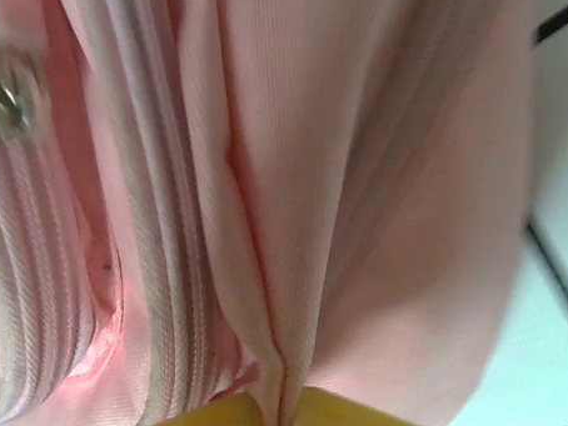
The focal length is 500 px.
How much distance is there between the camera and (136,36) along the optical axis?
0.09 metres

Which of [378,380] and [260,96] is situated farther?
[378,380]

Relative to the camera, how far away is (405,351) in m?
0.14

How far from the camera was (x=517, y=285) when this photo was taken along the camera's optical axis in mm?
139

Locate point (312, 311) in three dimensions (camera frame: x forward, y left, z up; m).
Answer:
(0.095, -0.005, -0.019)

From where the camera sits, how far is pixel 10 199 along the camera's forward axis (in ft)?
0.35

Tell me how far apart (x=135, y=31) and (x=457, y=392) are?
0.13 meters

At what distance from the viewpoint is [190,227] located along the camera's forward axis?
3.90 inches

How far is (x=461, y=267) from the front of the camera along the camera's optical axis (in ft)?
0.44

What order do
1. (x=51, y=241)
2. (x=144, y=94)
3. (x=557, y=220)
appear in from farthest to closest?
(x=557, y=220) > (x=51, y=241) > (x=144, y=94)

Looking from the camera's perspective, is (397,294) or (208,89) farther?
(397,294)

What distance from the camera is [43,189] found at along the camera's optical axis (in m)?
0.11

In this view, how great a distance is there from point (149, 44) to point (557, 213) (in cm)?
11.0

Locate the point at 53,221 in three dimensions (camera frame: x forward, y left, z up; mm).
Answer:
(111, 53, -2)

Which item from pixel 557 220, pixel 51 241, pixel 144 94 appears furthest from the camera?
pixel 557 220

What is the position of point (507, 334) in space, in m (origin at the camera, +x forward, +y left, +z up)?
(0.145, -0.065, -0.035)

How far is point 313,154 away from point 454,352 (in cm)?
8.1

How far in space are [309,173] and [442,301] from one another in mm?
64

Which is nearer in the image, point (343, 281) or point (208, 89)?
point (208, 89)

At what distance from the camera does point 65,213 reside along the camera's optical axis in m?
0.11

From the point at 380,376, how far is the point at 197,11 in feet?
0.35

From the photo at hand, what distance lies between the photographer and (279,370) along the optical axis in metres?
0.09
